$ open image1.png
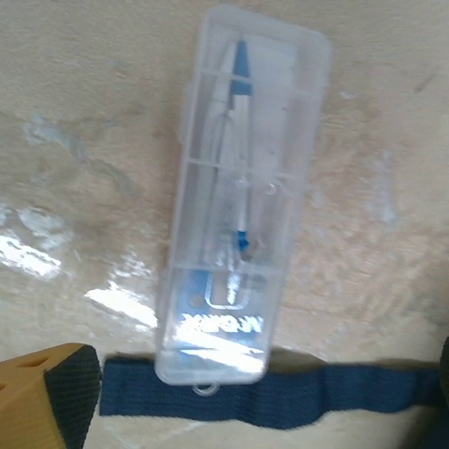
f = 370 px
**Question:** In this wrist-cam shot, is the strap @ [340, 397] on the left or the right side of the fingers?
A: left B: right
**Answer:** B: right

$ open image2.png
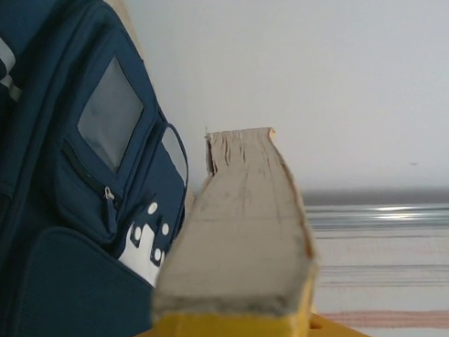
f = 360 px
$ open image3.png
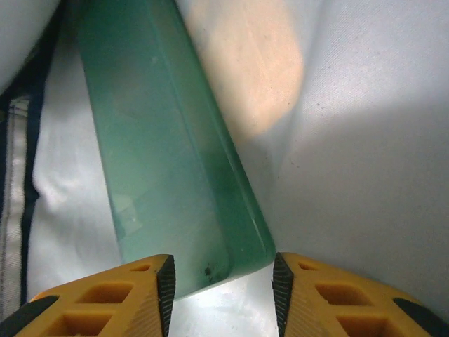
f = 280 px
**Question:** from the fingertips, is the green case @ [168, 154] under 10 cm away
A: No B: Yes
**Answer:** B: Yes

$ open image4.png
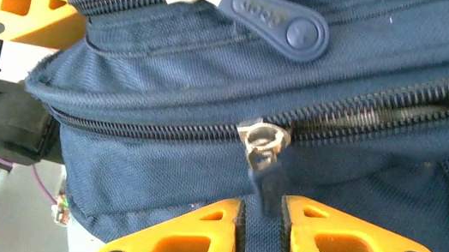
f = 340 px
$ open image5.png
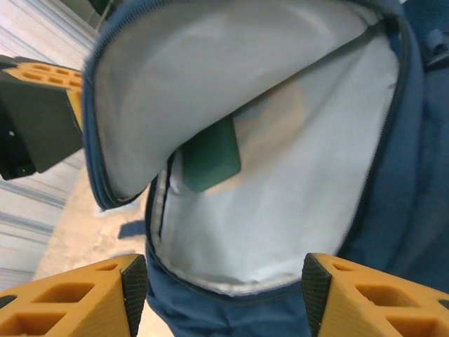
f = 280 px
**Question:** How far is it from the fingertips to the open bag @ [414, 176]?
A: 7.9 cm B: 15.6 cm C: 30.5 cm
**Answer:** B: 15.6 cm

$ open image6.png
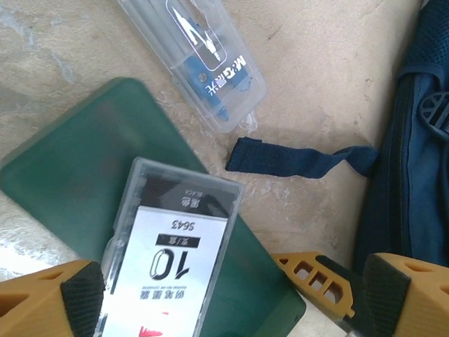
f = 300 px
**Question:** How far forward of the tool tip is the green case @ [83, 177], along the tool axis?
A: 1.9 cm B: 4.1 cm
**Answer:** B: 4.1 cm

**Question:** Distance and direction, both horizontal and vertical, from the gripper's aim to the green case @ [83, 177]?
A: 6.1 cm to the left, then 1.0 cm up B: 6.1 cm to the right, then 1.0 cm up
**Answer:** A: 6.1 cm to the left, then 1.0 cm up

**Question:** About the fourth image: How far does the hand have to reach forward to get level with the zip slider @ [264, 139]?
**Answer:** 0.8 cm

